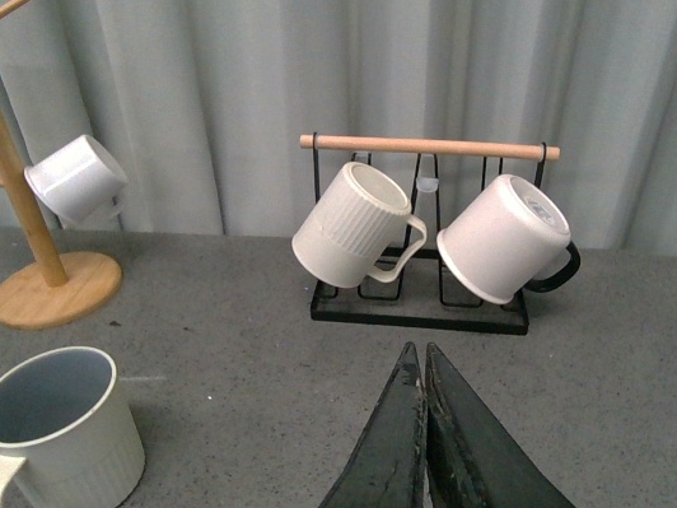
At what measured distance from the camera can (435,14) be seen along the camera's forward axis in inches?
20.28

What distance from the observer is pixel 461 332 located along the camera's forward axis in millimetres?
514

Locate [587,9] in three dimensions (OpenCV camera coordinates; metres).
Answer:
(0.273, -0.269, 0.533)

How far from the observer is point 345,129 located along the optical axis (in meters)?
0.609

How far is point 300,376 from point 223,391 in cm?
7.0

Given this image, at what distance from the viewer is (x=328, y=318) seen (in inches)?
21.11

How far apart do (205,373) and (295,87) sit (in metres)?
0.319

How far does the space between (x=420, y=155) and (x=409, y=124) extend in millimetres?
85

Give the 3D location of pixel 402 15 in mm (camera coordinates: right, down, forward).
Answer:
(68, -250, 522)

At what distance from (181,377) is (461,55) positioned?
0.456 meters

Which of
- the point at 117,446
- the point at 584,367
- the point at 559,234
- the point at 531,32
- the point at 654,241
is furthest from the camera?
the point at 654,241

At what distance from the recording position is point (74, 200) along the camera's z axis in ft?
1.684

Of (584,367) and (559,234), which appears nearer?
(559,234)

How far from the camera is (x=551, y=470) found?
0.381 meters

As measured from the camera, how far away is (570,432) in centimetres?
40.8

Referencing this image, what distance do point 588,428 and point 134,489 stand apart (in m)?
0.360

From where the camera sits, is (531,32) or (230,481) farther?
(531,32)

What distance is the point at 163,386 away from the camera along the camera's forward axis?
0.470 m

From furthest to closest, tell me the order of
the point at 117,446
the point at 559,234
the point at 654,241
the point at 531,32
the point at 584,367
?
the point at 654,241
the point at 531,32
the point at 584,367
the point at 559,234
the point at 117,446

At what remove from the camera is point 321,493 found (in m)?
0.375

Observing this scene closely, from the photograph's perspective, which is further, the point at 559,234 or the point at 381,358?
the point at 381,358

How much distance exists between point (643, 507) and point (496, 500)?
38.5 cm

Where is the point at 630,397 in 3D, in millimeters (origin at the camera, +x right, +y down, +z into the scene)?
(258, 127, 434)
